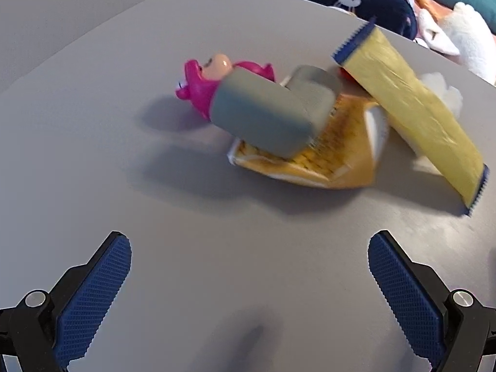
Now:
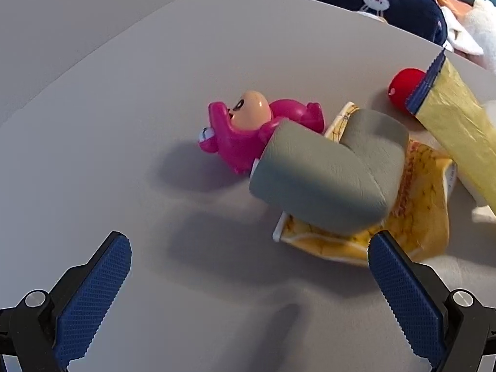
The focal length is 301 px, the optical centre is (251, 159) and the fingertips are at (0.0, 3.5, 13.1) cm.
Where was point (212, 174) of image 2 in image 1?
[186, 119]
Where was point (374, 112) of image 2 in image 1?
[313, 67]
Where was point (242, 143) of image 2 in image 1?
[208, 89]
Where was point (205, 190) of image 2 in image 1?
[179, 130]
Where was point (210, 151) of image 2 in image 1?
[184, 98]
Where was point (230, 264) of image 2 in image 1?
[194, 183]
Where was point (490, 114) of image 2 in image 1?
[428, 80]
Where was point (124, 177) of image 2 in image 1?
[113, 122]
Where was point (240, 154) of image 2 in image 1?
[206, 98]
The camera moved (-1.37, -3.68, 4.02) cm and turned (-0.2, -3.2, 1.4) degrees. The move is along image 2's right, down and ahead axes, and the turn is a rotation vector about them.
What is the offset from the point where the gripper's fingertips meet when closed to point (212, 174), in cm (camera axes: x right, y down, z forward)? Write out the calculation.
Same point in image 1: (186, 119)
Lens distortion: small
Corrected for the turn = (186, 119) rotated by (0.2, 3.2, -1.4) degrees = (202, 120)
Shift in y = 120 − 174 = -54 px
Pixels from centre = 120 − 159 = -39 px
Depth = (focal length × move down − pixels from centre × move ahead) ÷ shift = (301 × (-3.68) − (-39) × 4.02) ÷ (-54) = (-1107.68 − (-156.78)) ÷ (-54) = -950.9 ÷ (-54) = 17.6 cm
Right of the camera = (x − centre x) × depth ÷ focal length = (212 − 251) × 17.6 ÷ 301 = -2.3 cm
Down from the camera = (y − centre y) × depth ÷ focal length = (174 − 159) × 17.6 ÷ 301 = 0.9 cm
Offset = (right, down, depth) − fingertips = (-2.3, 0.9, 17.6) − (0.0, 3.5, 13.1) = (-2.3, -2.6, 4.5) cm
Is that point where the fingertips would close? no
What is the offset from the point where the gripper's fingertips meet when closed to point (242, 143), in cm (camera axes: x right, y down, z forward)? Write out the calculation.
Same point in image 1: (208, 89)
Lens distortion: small
Corrected for the turn = (208, 89) rotated by (0.2, 3.2, -1.4) degrees = (223, 89)
Shift in y = 89 − 143 = -54 px
Pixels from centre = 89 − 159 = -70 px
Depth = (focal length × move down − pixels from centre × move ahead) ÷ shift = (301 × (-3.68) − (-70) × 4.02) ÷ (-54) = (-1107.68 − (-281.4)) ÷ (-54) = -826.28 ÷ (-54) = 15.3 cm
Right of the camera = (x − centre x) × depth ÷ focal length = (242 − 251) × 15.3 ÷ 301 = -0.5 cm
Down from the camera = (y − centre y) × depth ÷ focal length = (143 − 159) × 15.3 ÷ 301 = -0.8 cm
Offset = (right, down, depth) − fingertips = (-0.5, -0.8, 15.3) − (0.0, 3.5, 13.1) = (-0.5, -4.3, 2.2) cm
Is that point where the fingertips would close? no
